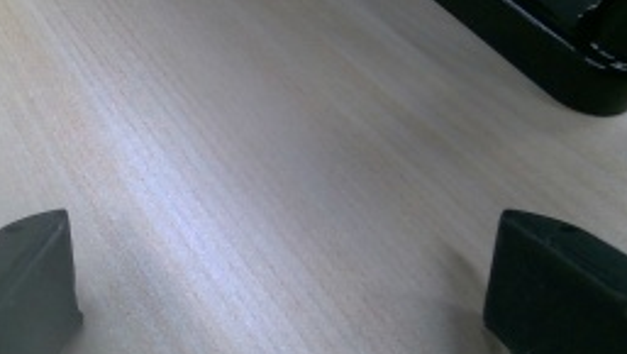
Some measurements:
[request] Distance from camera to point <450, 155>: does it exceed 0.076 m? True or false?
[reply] True
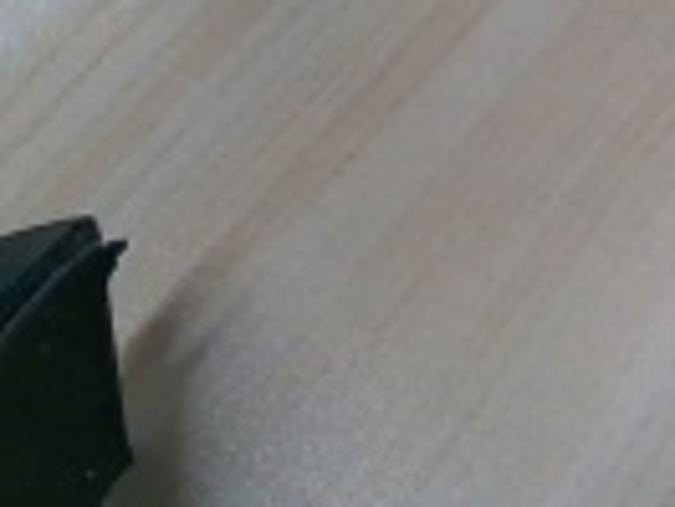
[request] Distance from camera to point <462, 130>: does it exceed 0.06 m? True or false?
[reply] True
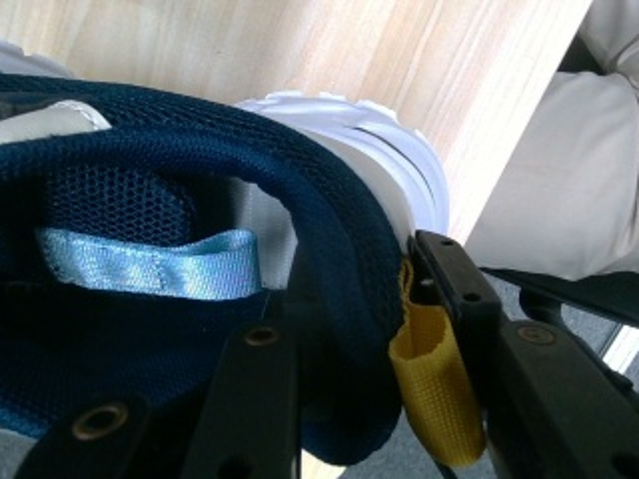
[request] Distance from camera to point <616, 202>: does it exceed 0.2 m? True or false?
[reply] True
